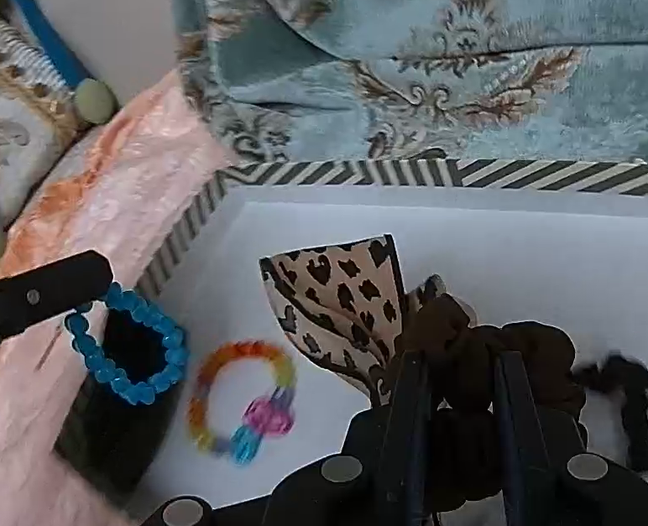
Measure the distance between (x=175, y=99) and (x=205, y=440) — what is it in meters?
0.380

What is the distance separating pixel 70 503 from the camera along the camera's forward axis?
0.284 meters

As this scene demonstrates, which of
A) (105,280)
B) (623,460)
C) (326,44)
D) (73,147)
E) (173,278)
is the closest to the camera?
(623,460)

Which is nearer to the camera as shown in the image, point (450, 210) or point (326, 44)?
point (450, 210)

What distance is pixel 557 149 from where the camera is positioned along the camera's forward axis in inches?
10.66

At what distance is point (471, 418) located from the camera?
106 mm

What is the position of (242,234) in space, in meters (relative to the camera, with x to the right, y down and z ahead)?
(-0.058, -0.019, 0.358)

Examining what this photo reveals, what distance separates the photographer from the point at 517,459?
75 mm

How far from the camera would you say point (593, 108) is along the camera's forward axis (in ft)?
0.876

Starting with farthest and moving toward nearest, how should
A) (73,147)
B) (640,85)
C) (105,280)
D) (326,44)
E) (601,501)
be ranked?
(73,147)
(326,44)
(640,85)
(105,280)
(601,501)

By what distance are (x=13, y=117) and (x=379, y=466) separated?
2.696ft

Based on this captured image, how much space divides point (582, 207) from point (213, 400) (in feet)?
0.731

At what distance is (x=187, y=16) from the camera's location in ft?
1.443

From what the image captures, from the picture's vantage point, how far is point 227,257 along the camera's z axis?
351mm

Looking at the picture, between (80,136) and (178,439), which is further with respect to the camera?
(80,136)

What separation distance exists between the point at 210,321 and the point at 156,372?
2.19 inches

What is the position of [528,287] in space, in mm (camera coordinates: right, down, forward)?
(96, 12, 232)

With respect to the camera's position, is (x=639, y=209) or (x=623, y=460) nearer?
(x=623, y=460)

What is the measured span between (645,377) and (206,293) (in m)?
0.263

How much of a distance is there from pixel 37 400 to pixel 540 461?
419 mm

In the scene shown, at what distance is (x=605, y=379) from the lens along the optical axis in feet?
0.586

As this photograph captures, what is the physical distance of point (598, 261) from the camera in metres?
0.221

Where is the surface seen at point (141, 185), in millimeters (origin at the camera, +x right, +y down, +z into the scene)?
(-179, -70, 475)
